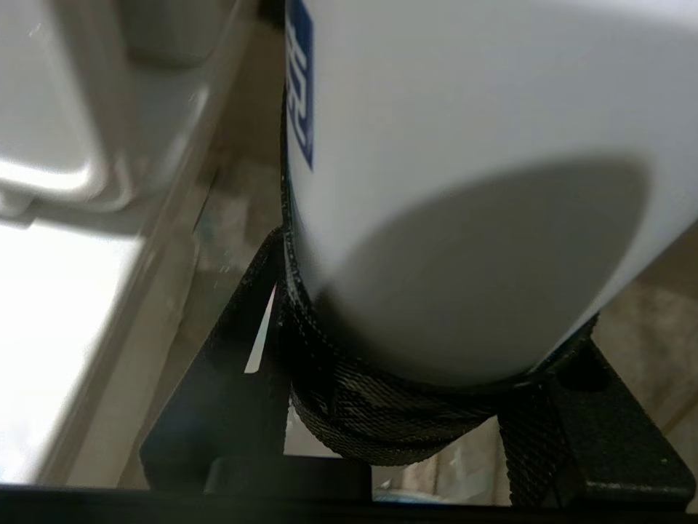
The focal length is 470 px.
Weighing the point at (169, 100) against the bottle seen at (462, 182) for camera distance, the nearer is the bottle seen at (462, 182).
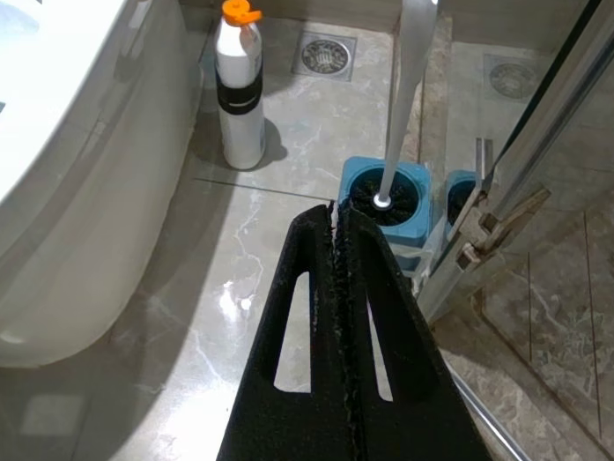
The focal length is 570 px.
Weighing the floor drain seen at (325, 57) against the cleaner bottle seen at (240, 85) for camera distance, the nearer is the cleaner bottle.
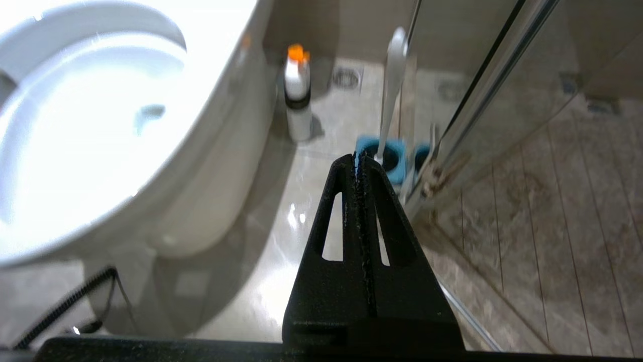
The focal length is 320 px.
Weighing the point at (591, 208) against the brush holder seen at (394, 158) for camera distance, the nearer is the brush holder seen at (394, 158).
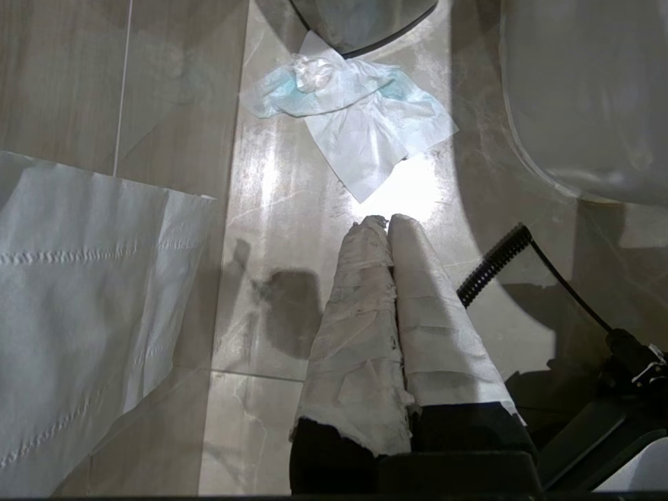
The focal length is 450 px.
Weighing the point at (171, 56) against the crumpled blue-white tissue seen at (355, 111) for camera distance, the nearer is the point at (171, 56).
